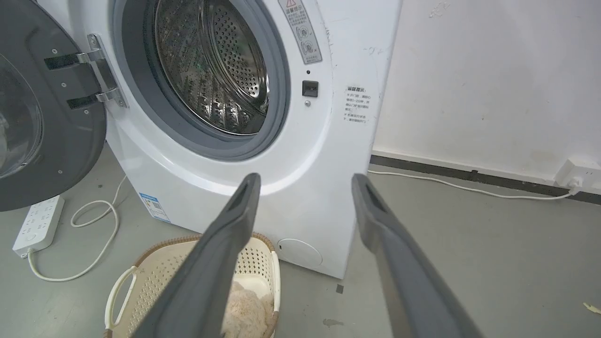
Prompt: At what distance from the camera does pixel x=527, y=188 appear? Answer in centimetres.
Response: Roughly 78.4cm.

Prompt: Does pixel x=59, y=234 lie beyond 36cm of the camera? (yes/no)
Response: Yes.

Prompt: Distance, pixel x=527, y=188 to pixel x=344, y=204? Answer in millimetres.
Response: I'd say 832mm.

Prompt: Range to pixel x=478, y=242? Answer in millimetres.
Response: The camera is 656mm from pixel x=478, y=242.

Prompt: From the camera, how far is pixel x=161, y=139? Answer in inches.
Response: 20.0in, roughly.

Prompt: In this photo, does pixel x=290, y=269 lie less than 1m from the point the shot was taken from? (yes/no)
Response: Yes.

